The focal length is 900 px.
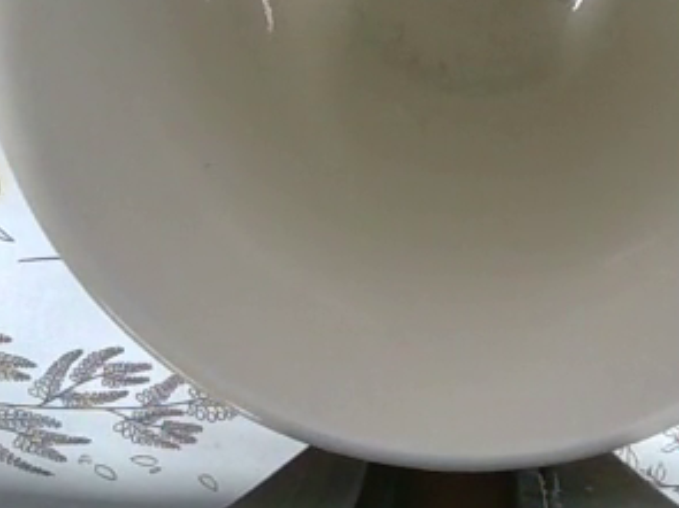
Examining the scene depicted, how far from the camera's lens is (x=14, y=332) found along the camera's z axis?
0.708 feet

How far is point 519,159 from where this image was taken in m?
0.124

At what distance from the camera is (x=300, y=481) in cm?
9.1

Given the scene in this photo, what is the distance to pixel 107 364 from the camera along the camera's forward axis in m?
0.216

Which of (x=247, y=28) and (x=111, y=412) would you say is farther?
(x=111, y=412)

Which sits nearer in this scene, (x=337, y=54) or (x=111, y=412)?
(x=337, y=54)

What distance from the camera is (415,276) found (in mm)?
106

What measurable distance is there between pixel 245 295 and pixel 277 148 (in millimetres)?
23

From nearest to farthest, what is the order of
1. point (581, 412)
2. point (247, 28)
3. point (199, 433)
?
point (581, 412), point (247, 28), point (199, 433)

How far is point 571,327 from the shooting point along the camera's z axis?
98mm

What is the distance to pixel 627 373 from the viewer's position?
0.090 meters

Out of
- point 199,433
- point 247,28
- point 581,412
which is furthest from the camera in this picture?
point 199,433

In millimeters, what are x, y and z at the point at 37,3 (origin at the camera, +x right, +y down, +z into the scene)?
(-25, -21, 81)

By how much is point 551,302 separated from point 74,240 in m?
0.051

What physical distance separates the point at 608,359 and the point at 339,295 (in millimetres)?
30

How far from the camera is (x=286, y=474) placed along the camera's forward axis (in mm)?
94

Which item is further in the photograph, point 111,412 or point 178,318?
point 111,412

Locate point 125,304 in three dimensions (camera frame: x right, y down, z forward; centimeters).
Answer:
(-2.0, 0.5, 8.8)

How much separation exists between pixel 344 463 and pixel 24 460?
0.502 feet

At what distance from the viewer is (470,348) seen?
98 millimetres

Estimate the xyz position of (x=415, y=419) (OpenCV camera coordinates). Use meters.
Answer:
(0.008, 0.017, 0.092)

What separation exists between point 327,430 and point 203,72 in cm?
4.1
